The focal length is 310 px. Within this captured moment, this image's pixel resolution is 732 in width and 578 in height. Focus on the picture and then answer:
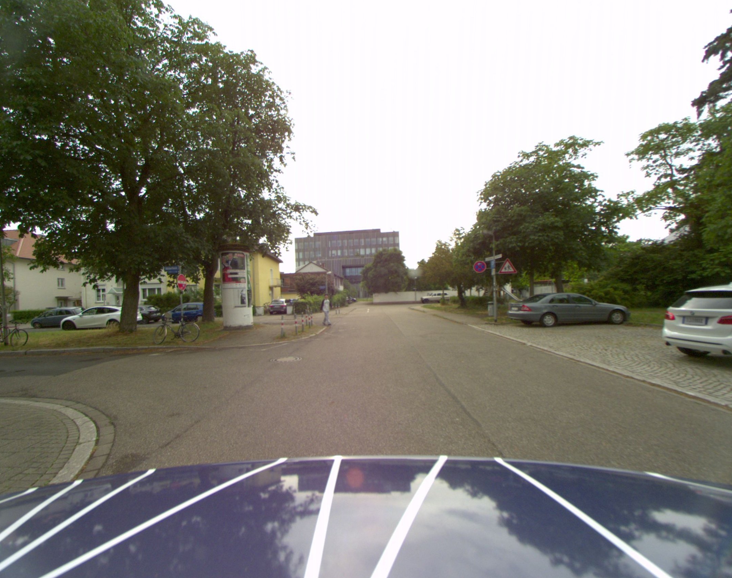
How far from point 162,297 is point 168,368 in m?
24.9

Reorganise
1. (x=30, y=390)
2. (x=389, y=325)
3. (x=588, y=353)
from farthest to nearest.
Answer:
1. (x=389, y=325)
2. (x=588, y=353)
3. (x=30, y=390)

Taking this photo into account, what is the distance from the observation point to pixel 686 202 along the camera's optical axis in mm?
19111

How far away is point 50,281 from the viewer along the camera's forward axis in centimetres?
3397

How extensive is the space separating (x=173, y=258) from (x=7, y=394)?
7.59m

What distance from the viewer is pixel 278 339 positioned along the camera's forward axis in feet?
39.1

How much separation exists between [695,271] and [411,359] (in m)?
20.2

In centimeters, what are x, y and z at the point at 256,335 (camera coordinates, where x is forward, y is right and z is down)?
(1324, -490, 206)

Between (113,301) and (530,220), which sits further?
(113,301)

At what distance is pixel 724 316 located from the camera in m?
6.30

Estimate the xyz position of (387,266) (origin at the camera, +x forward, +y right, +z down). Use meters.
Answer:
(54.79, 3.31, -3.88)

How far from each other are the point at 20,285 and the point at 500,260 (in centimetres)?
4667

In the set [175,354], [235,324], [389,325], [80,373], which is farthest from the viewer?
[389,325]

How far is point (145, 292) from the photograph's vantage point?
102 ft

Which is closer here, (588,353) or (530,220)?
(588,353)

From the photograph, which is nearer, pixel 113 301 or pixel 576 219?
pixel 576 219

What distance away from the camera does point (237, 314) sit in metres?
14.0

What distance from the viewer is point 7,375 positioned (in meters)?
6.73

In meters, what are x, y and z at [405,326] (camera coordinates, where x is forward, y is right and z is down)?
(16.41, 1.94, 1.95)

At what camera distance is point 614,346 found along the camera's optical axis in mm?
9640

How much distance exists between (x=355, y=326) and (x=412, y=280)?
43.9 metres

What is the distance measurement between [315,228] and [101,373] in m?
14.0

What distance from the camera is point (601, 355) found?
28.1 ft
